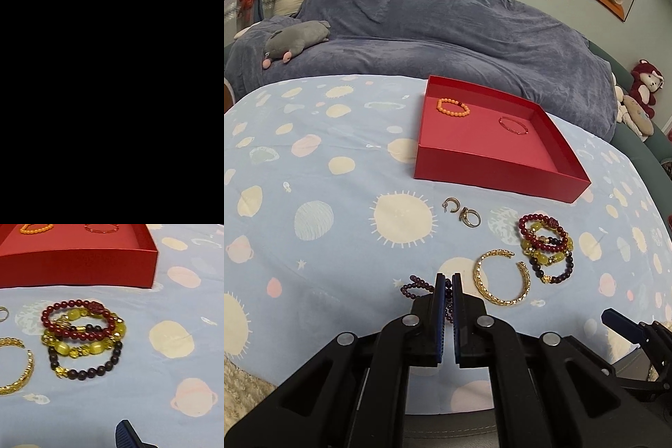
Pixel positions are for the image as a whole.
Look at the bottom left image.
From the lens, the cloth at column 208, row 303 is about 9.9 in away.
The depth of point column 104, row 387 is 6.7 in.
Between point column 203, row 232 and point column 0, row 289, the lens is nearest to point column 0, row 289.
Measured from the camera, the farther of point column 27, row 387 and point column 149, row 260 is point column 149, row 260.
